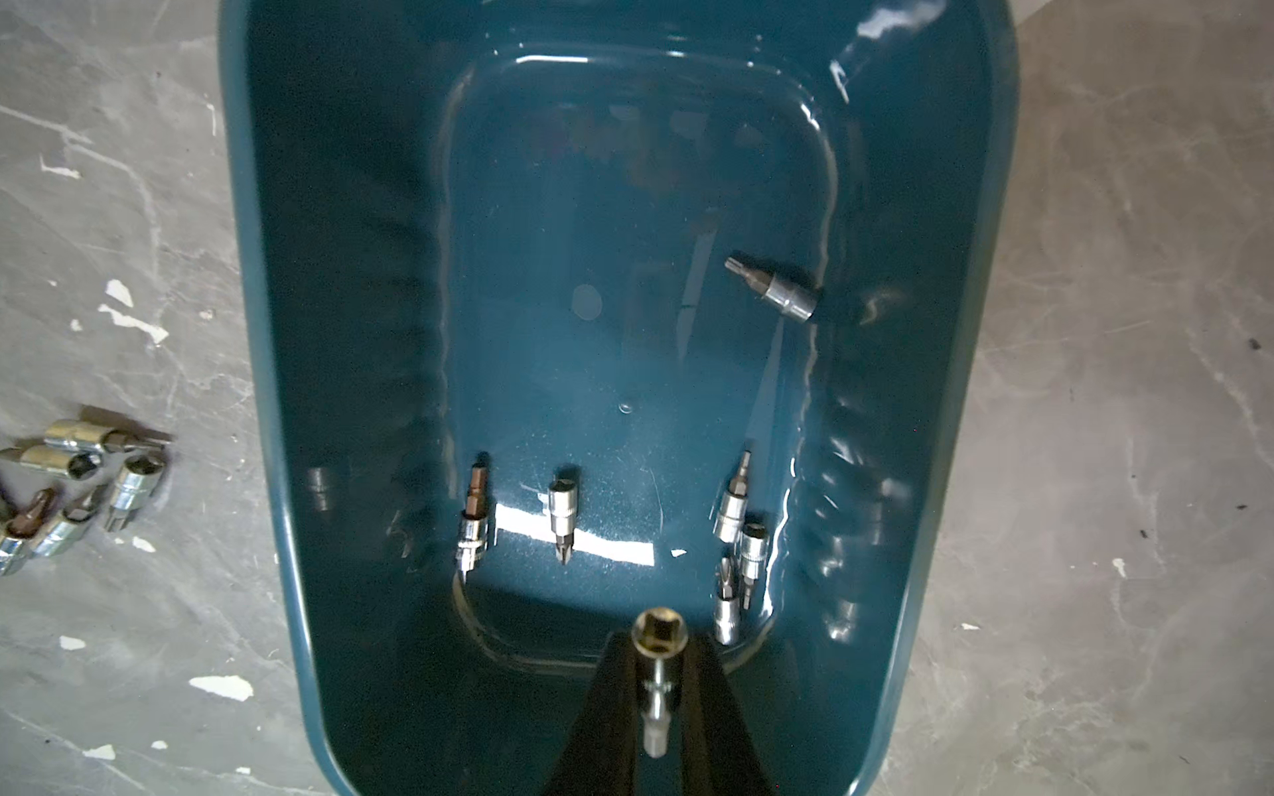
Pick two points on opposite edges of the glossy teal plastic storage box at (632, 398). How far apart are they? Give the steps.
Physical span ≈ 16.7 cm
Endpoints: (257, 398), (962, 398)
Span in the image = 962 - 257 = 705 px
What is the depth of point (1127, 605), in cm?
20.0
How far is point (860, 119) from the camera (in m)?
0.13
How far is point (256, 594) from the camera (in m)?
0.19
